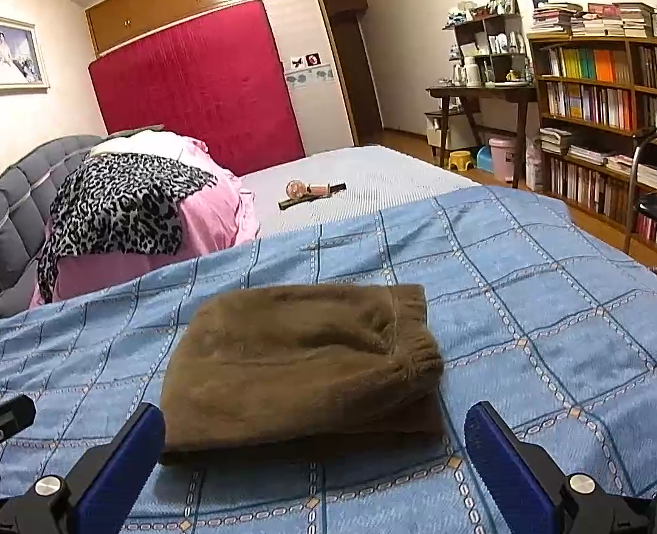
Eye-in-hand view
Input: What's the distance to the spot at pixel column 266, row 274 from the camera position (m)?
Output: 0.689 metres
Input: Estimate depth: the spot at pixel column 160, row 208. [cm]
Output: 111.2 centimetres
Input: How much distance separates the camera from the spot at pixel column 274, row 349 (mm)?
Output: 408 millimetres
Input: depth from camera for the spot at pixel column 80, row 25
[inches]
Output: 106.0 inches
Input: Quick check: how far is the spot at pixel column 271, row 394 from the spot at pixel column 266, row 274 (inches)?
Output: 14.7 inches
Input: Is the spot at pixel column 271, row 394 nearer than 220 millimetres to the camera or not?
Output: no
